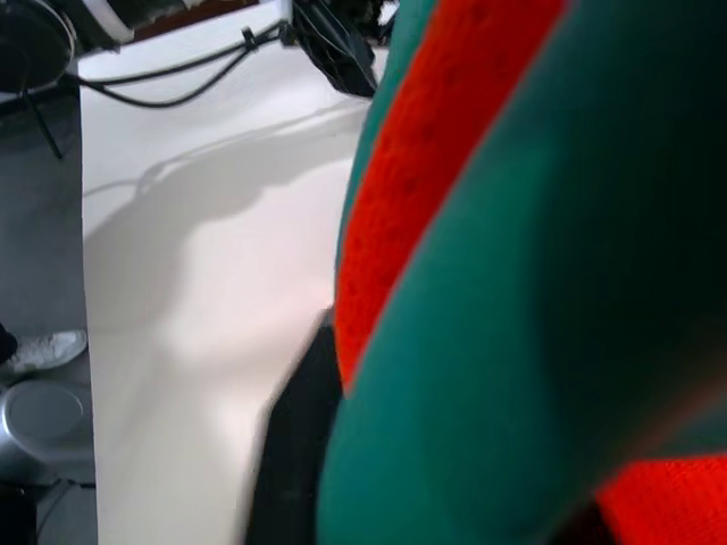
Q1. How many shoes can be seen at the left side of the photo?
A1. One shoe.

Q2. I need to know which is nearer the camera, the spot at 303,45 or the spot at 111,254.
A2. the spot at 303,45

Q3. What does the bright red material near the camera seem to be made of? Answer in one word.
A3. Fabric

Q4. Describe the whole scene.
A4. A blurry teal and bright red item fills the right side of the view, very near the camera. Behind it is a white surface with shadows across it, with black cables and dark equipment near the top. At the left is a grey floor, with part of a person's foot and a rounded silver-grey object.

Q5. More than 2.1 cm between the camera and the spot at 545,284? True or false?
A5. true

